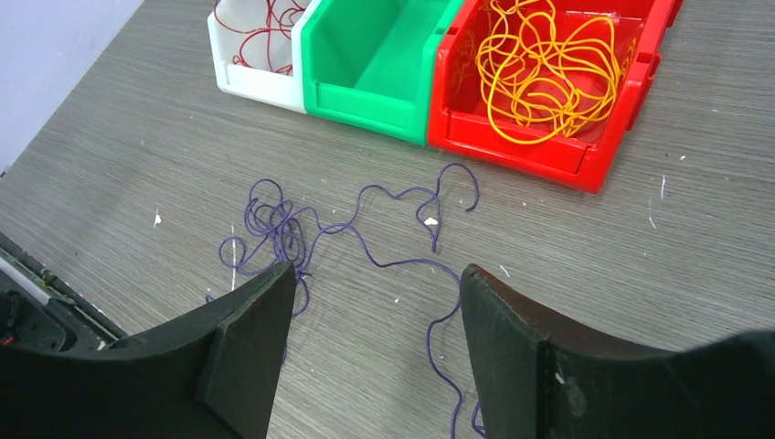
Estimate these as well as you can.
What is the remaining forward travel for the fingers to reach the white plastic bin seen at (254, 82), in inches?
approx. 10.2 inches

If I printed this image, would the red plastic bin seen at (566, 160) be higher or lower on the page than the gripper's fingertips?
higher

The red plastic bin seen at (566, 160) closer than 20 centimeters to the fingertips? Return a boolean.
true

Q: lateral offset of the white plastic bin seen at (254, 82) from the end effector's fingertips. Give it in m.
0.117 meters to the left

